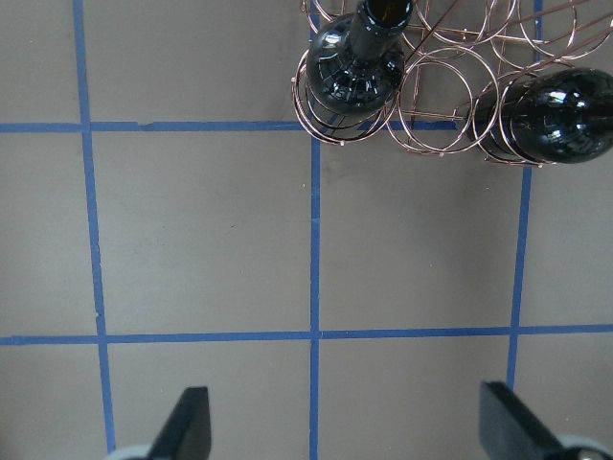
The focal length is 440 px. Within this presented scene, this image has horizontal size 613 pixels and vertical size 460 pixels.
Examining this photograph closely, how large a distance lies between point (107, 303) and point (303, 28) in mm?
371

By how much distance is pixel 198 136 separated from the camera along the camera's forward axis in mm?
476

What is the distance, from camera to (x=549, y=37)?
47.4cm

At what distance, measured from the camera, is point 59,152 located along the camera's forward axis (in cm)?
47.3

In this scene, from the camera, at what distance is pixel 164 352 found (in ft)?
1.69

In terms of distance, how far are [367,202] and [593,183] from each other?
0.26m

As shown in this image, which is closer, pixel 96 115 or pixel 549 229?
pixel 96 115

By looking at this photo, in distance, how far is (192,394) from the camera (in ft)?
0.45

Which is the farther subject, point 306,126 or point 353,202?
point 353,202

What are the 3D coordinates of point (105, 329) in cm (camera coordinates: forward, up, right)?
(50.8, -11.7, -23.7)

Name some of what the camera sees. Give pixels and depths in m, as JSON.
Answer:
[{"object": "basket", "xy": [450, 86], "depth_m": 0.478}]

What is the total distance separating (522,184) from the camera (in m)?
0.50

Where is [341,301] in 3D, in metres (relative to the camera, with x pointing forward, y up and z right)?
(0.513, -0.086, 0.034)

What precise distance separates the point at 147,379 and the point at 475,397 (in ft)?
1.29

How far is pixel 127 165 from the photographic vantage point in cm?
47.8

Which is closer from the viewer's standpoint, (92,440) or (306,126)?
(306,126)

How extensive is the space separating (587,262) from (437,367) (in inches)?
8.47

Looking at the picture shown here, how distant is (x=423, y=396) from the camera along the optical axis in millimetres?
537
